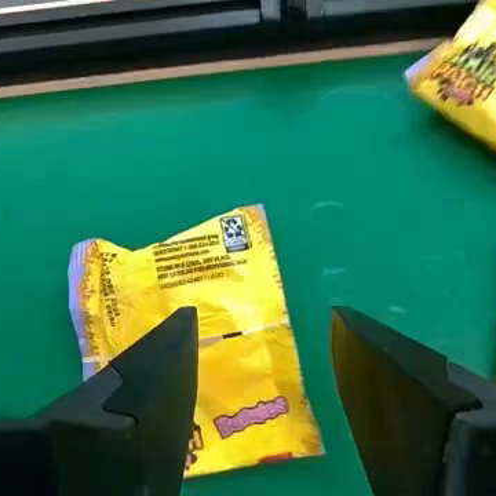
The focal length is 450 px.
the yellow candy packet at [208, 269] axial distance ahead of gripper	5.2 cm.
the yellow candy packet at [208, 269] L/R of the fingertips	Left.
